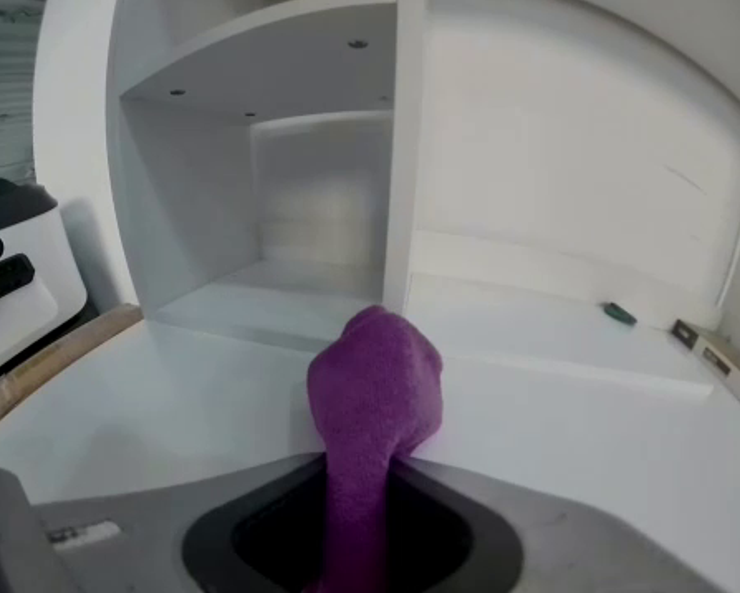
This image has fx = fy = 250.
How far into the scene is the point at column 273, row 275, counting from the camera? Use centimeters. Return JSON. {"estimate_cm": 34.0}
If I'm looking through this camera, how far away is the point at column 293, row 355? Use centimeters. Return JSON. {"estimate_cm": 19.3}
The point at column 250, row 254 nearer to the lens than the point at column 275, row 497? Return JSON. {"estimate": false}
Can you tell me which is farther away, the point at column 374, row 192 or the point at column 207, row 371? Return JSON. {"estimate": "point at column 374, row 192"}
